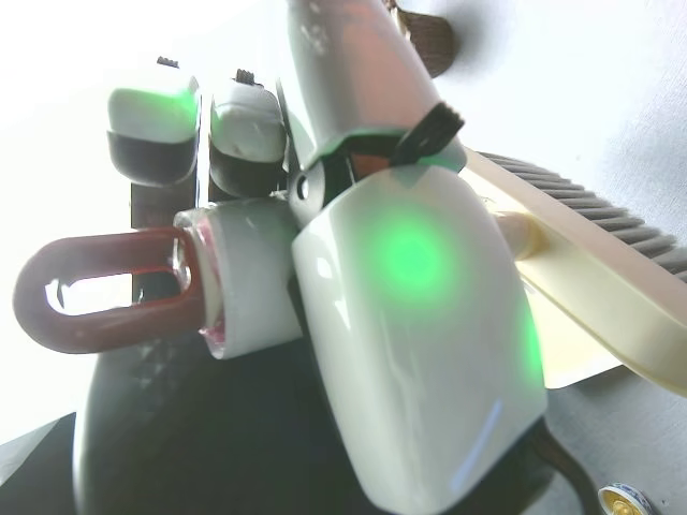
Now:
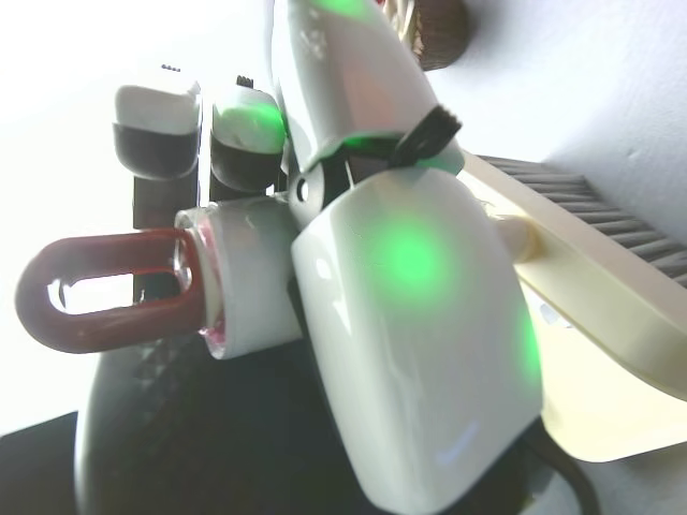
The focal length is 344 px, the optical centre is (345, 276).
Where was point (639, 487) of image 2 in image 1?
[597, 413]
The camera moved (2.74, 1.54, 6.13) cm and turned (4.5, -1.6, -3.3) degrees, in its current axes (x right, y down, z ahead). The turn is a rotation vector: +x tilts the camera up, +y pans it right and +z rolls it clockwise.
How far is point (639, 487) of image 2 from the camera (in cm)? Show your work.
Same point in image 1: (597, 413)
Lens distortion: too large to triangulate
Depth by eye ≈ 21.4 cm
